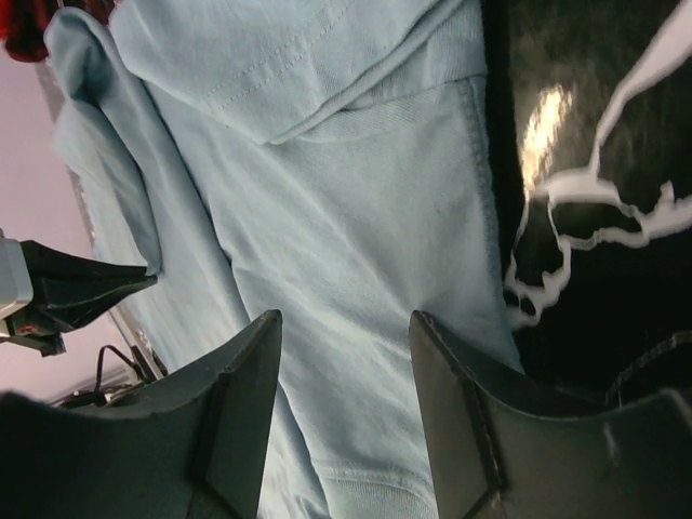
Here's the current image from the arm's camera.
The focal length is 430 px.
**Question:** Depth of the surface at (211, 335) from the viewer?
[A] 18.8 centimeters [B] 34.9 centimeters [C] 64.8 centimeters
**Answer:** B

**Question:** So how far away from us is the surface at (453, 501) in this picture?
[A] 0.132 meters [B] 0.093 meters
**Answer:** B

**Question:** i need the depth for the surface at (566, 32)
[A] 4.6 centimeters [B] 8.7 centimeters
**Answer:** B

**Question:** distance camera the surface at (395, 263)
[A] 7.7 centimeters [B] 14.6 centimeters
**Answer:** B

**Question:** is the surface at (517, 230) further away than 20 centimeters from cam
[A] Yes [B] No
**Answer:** B

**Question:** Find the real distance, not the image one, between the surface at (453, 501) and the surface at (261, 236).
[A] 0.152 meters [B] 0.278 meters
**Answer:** A

